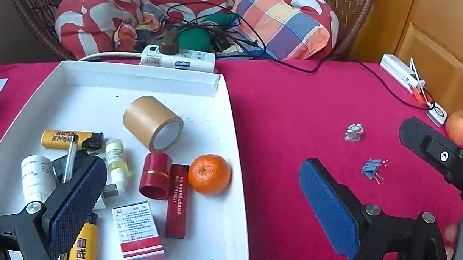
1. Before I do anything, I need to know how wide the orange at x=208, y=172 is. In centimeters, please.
4.0 centimetres.
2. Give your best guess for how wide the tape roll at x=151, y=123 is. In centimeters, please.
6.3 centimetres.
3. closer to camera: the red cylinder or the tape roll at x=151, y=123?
The red cylinder.
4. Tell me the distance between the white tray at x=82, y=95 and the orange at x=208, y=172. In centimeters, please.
22.3 centimetres.
